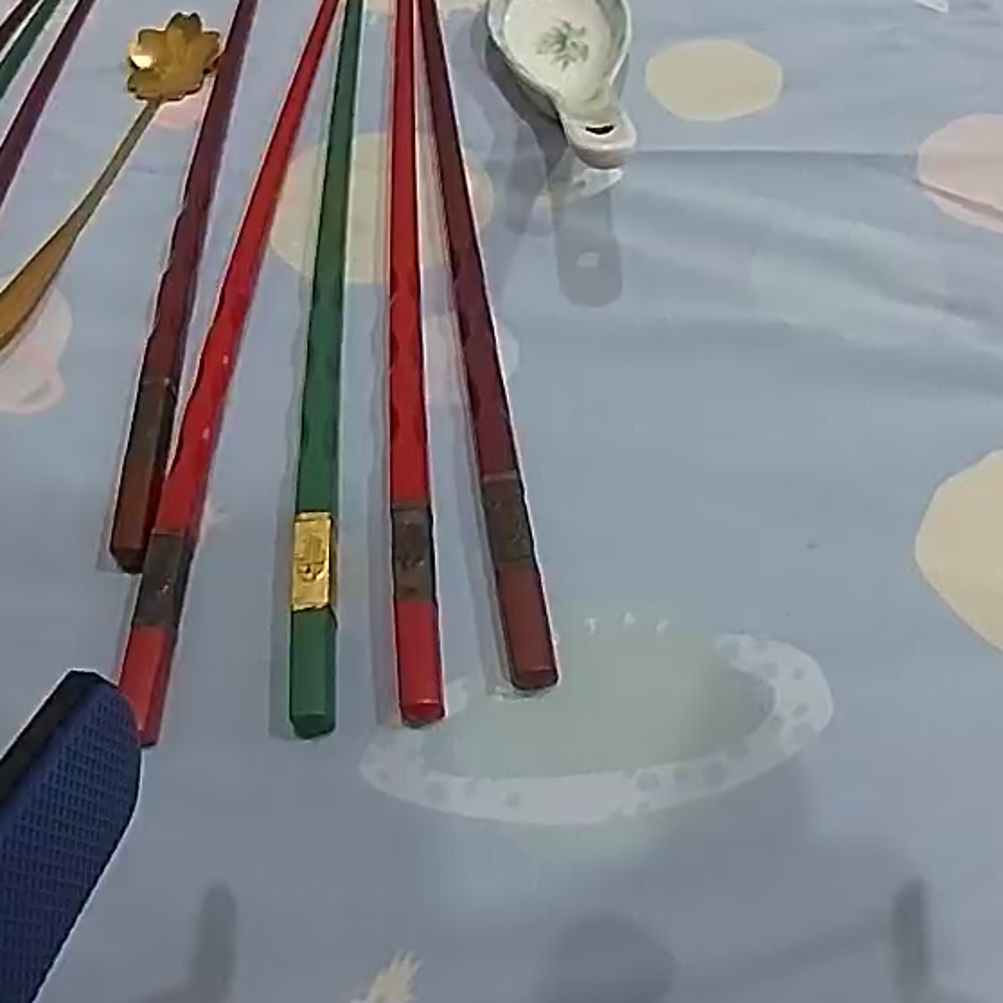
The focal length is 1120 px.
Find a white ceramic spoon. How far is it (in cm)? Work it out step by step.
Location: (568, 47)
Edges: (493, 70), (626, 64)
Size in pixels = sqrt((626 - 493)^2 + (70 - 64)^2) = 133 px
Physical size: about 3.4 cm
Depth = focal length * physical size / size in pixels = 1120 * 3.4 / 133 = 28.6 cm
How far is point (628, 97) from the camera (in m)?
0.272
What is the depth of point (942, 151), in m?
0.262
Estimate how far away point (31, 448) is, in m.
0.206
